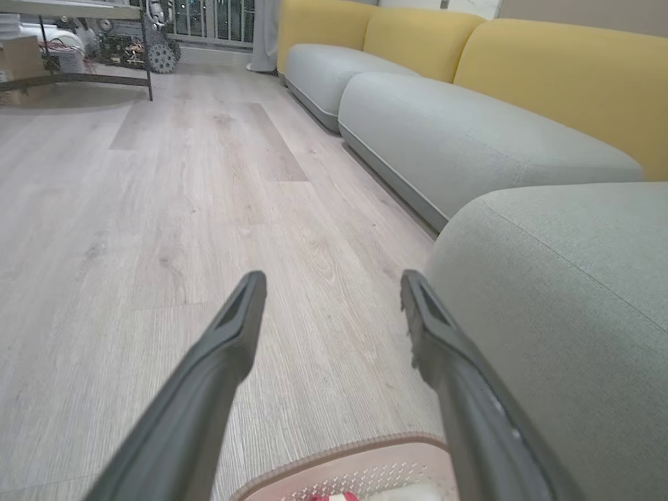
**Question:** Let me know how far beyond point (318, 377) point (378, 196) sits along the viewing direction. Use centimetres.
**Answer:** 63.7cm

**Question:** Verify: point (586, 161) has smaller depth from the camera than point (253, 96).
**Answer:** Yes

**Question:** how far away is point (489, 160) from the camera in this shot
Use centimetres.
**Answer:** 81.2cm

**Question:** Please tell me the depth of point (600, 169) as seen from the camera. Use centimetres.
**Answer:** 82.3cm

**Question:** In this picture, how far from the camera is point (5, 138) (centimetres)?
**Answer:** 125.5cm

